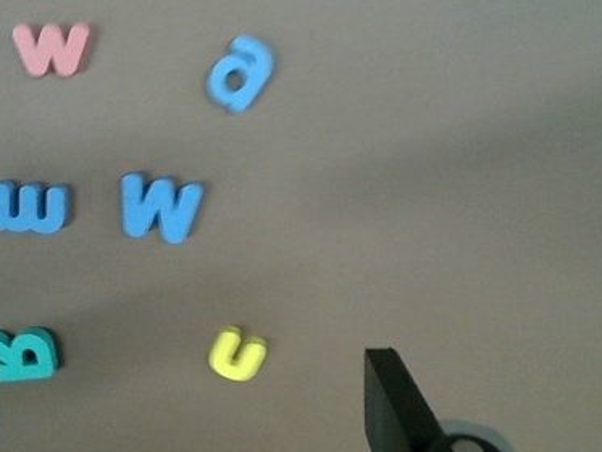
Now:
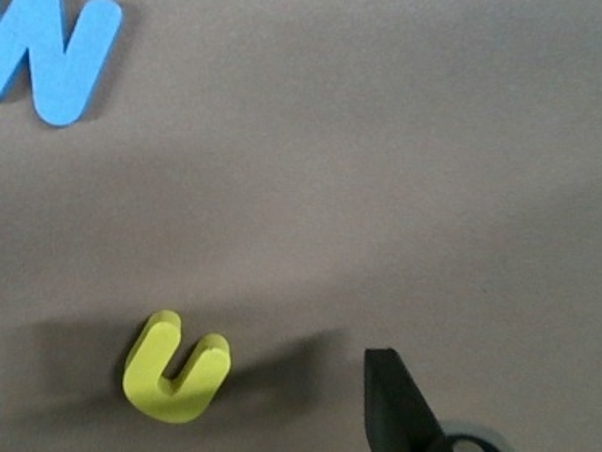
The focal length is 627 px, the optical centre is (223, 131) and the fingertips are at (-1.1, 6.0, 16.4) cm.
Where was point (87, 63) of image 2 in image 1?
[187, 214]
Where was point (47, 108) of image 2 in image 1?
[168, 236]
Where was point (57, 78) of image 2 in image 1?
[172, 222]
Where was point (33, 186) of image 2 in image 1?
[161, 270]
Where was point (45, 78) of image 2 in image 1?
[167, 222]
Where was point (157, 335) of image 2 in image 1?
[225, 338]
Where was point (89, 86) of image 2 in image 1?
[188, 223]
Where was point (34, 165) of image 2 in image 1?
[162, 261]
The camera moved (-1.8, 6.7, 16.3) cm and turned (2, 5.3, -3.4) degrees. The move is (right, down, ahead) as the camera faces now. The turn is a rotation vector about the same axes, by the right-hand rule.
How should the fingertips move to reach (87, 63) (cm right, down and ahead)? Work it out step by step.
Same point in image 1: (187, 214)
Lens distortion: small
Without the rotation = (187, 214) rotated by (-2, -5.3, 3.4) degrees = (122, 233)
Disparity in y = 233 - 63 = 170 px
Pixels from centre = 233 - 131 = 102 px
Depth = (focal length * move down - pixels from centre * move ahead) / disparity = (627 * 6.7 - 102 * 16.3) / 170 = (4200.9 - 1662.6) / 170 = 2538.3 / 170 = 14.9 cm
Right of the camera = (x - centre x) * depth / focal length = (87 - 223) * 14.9 / 627 = -3.2 cm
Down from the camera = (y - centre y) * depth / focal length = (63 - 131) * 14.9 / 627 = -1.6 cm
Offset = (right, down, depth) - fingertips = (-3.2, -1.6, 14.9) - (-1.1, 6.0, 16.4) = (-2.1, -7.6, -1.5) cm
Between the fingers? no
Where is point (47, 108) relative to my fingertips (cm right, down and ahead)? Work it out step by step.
Same point in image 1: (168, 236)
Lens distortion: small
Without the rotation = (168, 236) rotated by (-2, -5.3, 3.4) degrees = (101, 255)
Disparity in y = 255 - 108 = 147 px
Pixels from centre = 255 - 131 = 124 px
Depth = (focal length * move down - pixels from centre * move ahead) / disparity = (627 * 6.7 - 124 * 16.3) / 147 = (4200.9 - 2021.2) / 147 = 2179.7 / 147 = 14.8 cm
Right of the camera = (x - centre x) * depth / focal length = (47 - 223) * 14.8 / 627 = -4.2 cm
Down from the camera = (y - centre y) * depth / focal length = (108 - 131) * 14.8 / 627 = -0.5 cm
Offset = (right, down, depth) - fingertips = (-4.2, -0.5, 14.8) - (-1.1, 6.0, 16.4) = (-3.1, -6.5, -1.6) cm
Between the fingers? no
